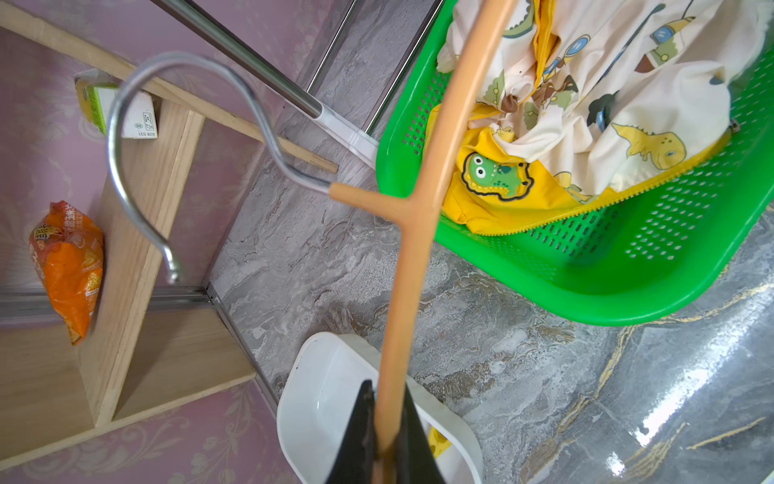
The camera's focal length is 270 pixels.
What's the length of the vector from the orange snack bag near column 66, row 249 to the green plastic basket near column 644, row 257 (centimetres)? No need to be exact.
55cm

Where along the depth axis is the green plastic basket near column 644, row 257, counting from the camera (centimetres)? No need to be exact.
21cm

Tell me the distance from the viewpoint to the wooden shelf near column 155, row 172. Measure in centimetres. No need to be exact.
29cm

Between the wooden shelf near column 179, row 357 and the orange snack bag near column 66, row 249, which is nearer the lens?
the orange snack bag

